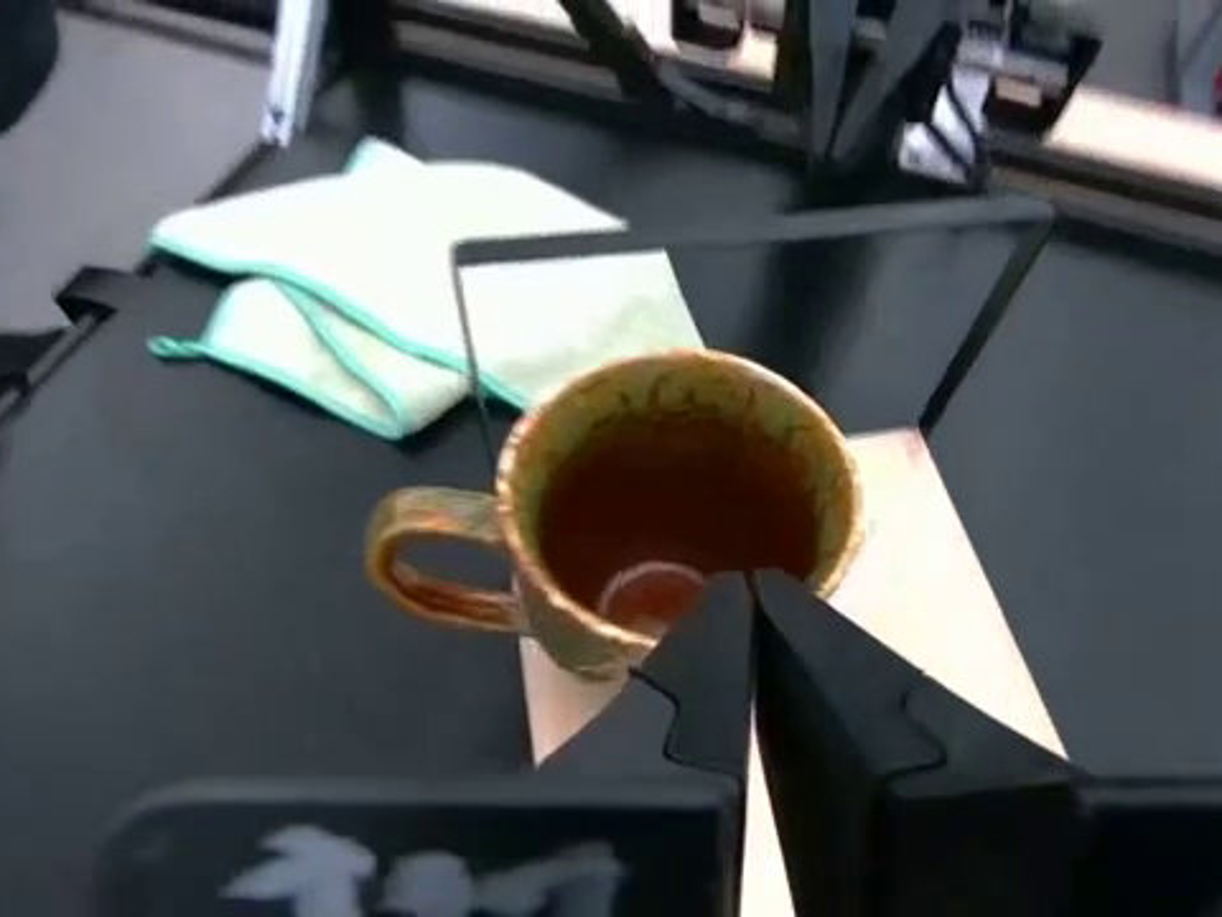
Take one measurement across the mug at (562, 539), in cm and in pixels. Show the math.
Actual size ≈ 15.2 cm
Edge pixels: (397, 604), (838, 433)
Size in the image = sqrt((838 - 397)^2 + (604 - 433)^2) = 473 px
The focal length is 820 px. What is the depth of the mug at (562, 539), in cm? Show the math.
Depth = focal length * actual size / size in the image = 820 * 15.2 / 473 = 26.4 cm
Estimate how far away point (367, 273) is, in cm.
44.3
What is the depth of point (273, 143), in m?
0.546
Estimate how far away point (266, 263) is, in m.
0.441
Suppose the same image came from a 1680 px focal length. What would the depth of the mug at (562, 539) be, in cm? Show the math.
Depth = focal length * actual size / size in the image = 1680 * 15.2 / 473 = 54.0 cm
